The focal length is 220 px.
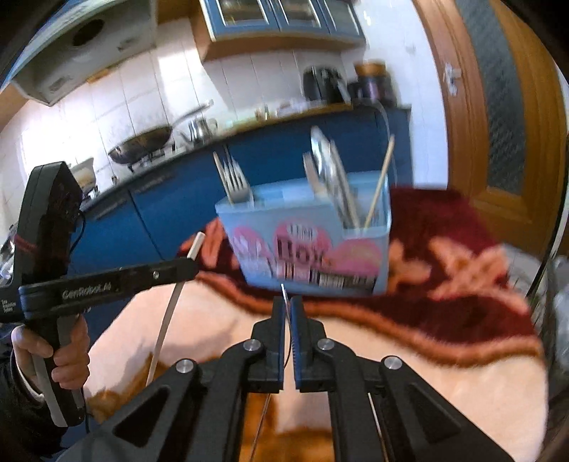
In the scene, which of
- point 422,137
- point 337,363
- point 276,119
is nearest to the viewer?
point 337,363

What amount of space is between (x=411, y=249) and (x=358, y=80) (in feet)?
4.424

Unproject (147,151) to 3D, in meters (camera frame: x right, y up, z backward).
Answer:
(-0.562, 0.390, -0.699)

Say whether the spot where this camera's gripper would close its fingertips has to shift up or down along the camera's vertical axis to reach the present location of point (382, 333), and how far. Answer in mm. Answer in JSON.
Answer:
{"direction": "down", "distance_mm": 42}

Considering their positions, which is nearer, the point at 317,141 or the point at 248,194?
the point at 317,141

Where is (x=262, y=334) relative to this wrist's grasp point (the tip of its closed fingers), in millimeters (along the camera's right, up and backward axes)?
(-11, -2, 39)

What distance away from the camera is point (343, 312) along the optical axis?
20.9 centimetres

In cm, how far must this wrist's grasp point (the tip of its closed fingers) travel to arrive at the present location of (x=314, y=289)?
11.7

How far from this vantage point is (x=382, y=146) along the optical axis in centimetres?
107.1

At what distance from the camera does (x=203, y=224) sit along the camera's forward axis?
2.520ft

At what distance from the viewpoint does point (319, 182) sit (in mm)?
221

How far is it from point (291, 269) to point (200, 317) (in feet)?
0.425

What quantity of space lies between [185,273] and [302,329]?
11.8 cm

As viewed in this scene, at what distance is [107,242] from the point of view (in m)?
0.593

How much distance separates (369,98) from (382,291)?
1.345 metres

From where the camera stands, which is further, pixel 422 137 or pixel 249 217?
pixel 422 137

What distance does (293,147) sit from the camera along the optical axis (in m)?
0.825

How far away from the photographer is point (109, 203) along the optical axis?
556mm

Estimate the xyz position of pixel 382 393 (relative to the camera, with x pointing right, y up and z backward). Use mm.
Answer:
(35, -53, -60)

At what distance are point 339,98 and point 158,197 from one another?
1063 millimetres

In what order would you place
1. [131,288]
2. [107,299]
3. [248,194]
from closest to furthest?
[107,299], [131,288], [248,194]

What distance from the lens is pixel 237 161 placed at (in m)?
0.742

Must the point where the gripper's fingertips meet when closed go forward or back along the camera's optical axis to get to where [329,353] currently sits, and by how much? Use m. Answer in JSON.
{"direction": "back", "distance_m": 0.057}

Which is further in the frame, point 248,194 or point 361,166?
point 361,166

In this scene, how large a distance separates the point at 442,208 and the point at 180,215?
0.767 metres

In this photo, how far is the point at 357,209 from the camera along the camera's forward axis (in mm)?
232

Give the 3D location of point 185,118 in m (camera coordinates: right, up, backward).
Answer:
(-0.423, 0.544, -0.737)
